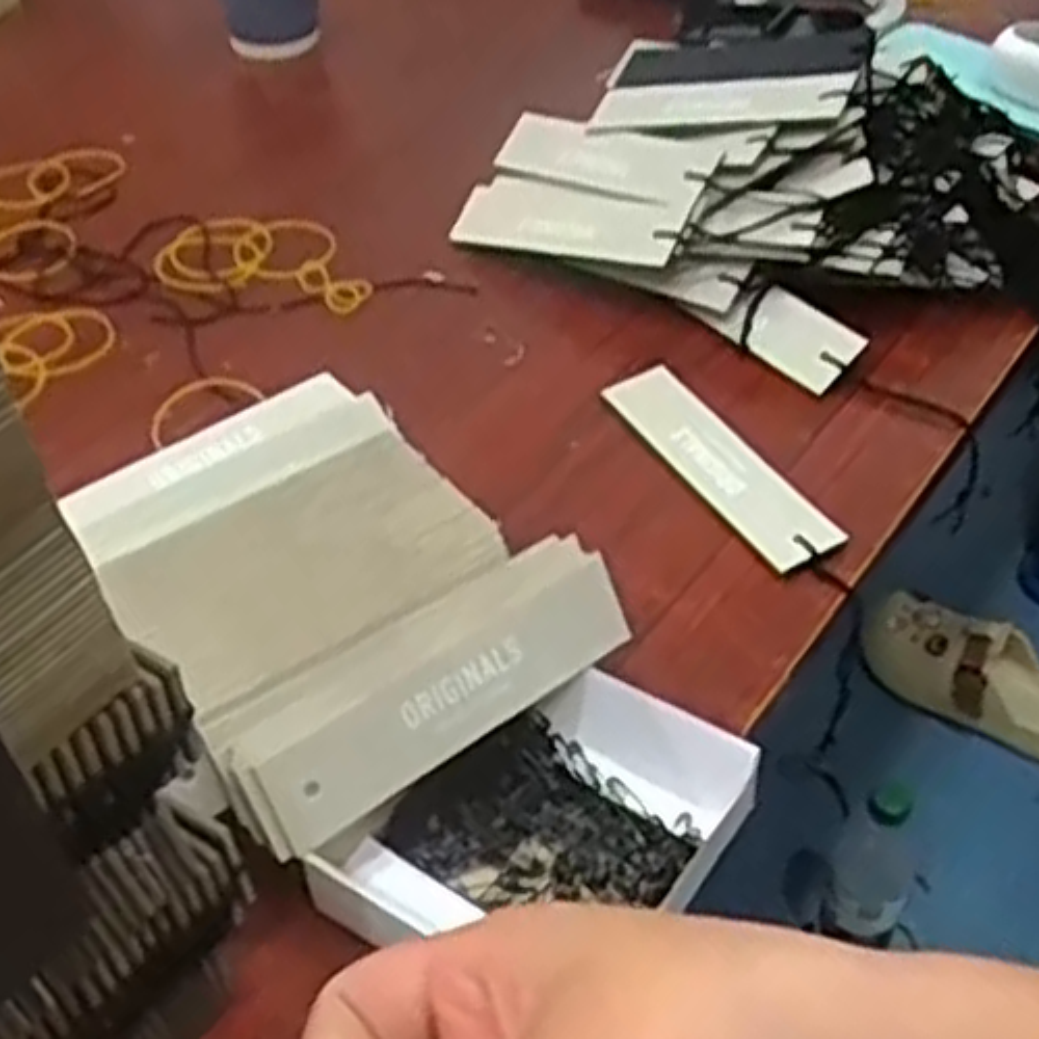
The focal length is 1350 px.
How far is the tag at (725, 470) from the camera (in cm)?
54.3
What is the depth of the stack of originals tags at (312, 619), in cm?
44.3
